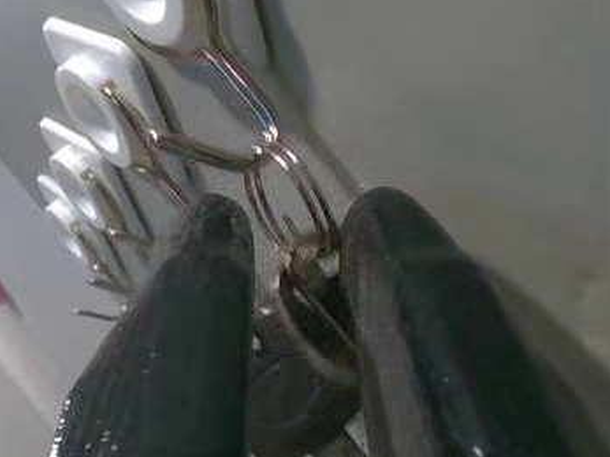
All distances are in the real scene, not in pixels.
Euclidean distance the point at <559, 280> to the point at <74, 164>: 16.1 centimeters
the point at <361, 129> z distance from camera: 10.3 centimeters
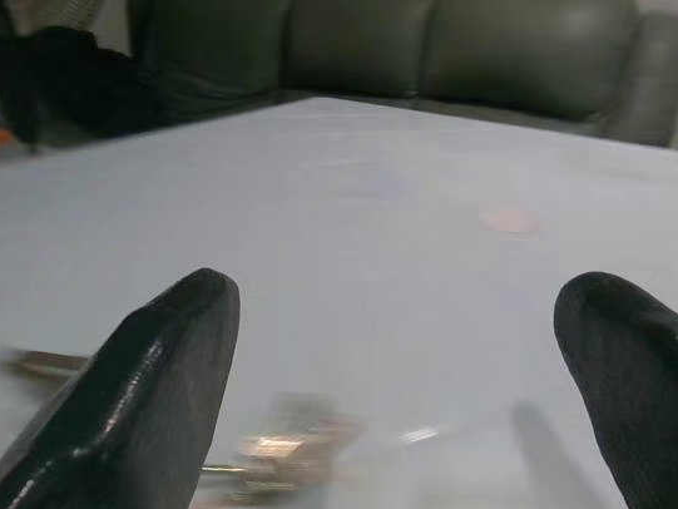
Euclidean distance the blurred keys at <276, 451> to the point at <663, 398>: 13.1 centimeters
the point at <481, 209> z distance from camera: 39.2 centimeters
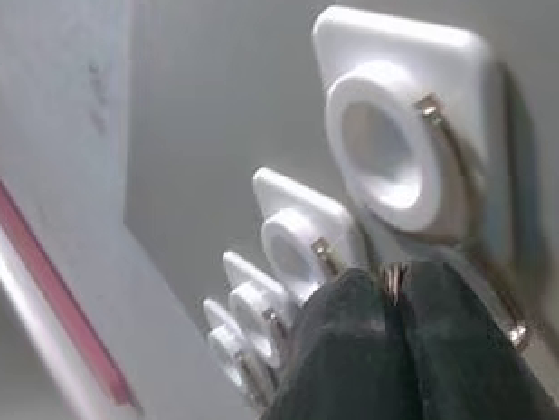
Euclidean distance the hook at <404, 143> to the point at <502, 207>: 1.9 centimeters
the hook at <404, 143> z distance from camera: 11.6 centimeters
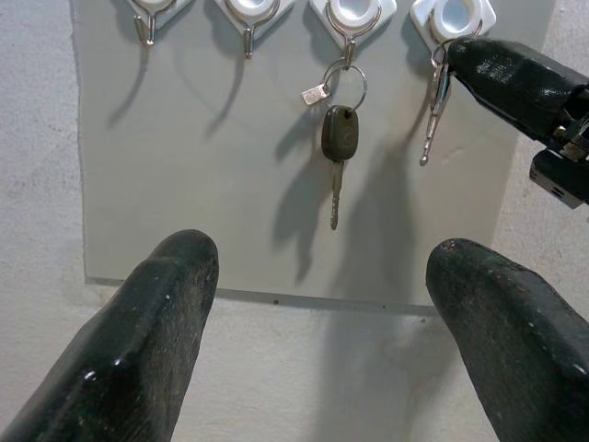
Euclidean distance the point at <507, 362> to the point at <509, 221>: 22.8 centimeters
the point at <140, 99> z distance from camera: 24.1 centimeters
